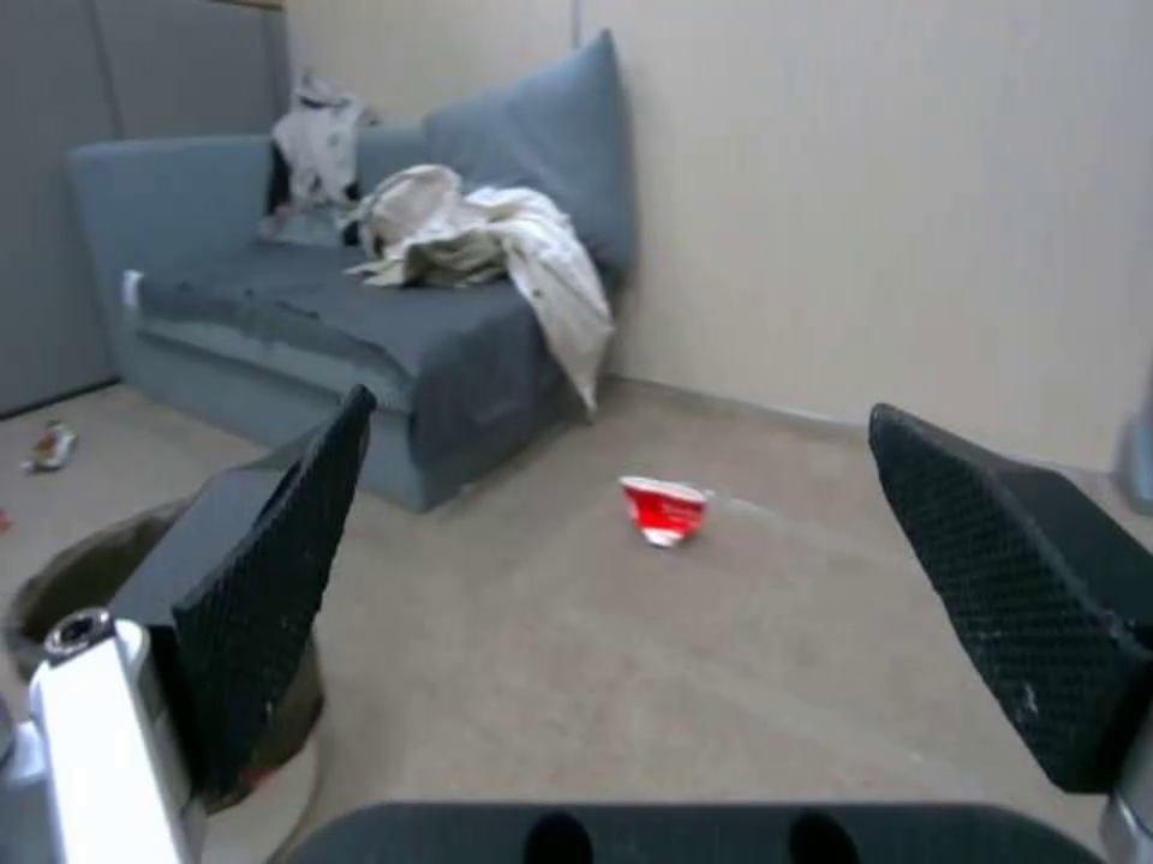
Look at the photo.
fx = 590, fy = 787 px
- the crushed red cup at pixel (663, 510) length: 0.136 metres
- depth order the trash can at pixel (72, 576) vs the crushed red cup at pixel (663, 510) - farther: the crushed red cup
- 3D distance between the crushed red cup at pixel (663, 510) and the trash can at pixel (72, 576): 0.828 metres
